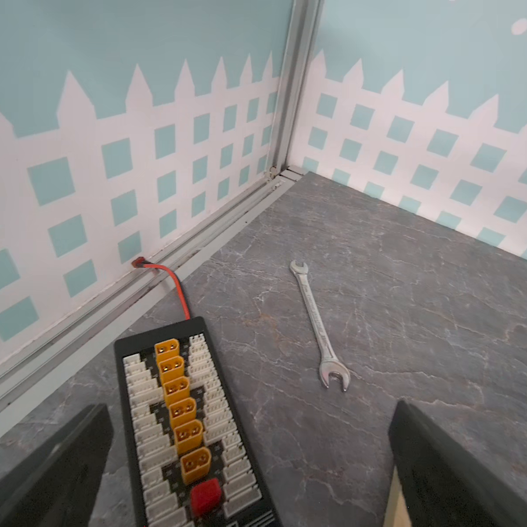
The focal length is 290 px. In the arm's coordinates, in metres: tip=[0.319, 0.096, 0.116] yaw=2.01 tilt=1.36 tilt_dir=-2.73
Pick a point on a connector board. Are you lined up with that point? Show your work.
Connector board: pixel (186, 429)
Going straight down, the gripper lands at: (222, 500)
Gap right in the image ≈ -0.022 m
Gap up in the image ≈ 0.030 m
Image right, in the arm's axes = (cos(yaw), sin(yaw)) = (cos(2.01), sin(2.01)) = (-0.425, 0.905)
Image up, in the arm's axes = (-sin(yaw), cos(yaw)) = (-0.905, -0.425)
Move = gap right × image right + gap up × image up = -0.022 × (-0.425, 0.905) + 0.030 × (-0.905, -0.425) = (-0.018, -0.033) m
Goal = tip + move = (0.319, 0.096) + (-0.018, -0.033) = (0.301, 0.063) m
Length of the move = √((-0.018)² + (-0.033)²) = 0.038 m
Lined up (within 0.02 m)? 0.038 ≥ 0.02, so no
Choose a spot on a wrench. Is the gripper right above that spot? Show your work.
Wrench: pixel (319, 329)
Going straight down, the gripper lands at: (222, 500)
Gap right in the image ≈ 0.079 m
Gap up in the image ≈ 0.120 m
Image right, in the arm's axes = (cos(yaw), sin(yaw)) = (cos(2.01), sin(2.01)) = (-0.425, 0.905)
Image up, in the arm's axes = (-sin(yaw), cos(yaw)) = (-0.905, -0.425)
Move = gap right × image right + gap up × image up = 0.079 × (-0.425, 0.905) + 0.120 × (-0.905, -0.425) = (-0.142, 0.020) m
Goal = tip + move = (0.319, 0.096) + (-0.142, 0.020) = (0.177, 0.116) m
Length of the move = √((-0.142)² + 0.020²) = 0.143 m
Lined up (within 0.02 m)? 0.143 ≥ 0.02, so no
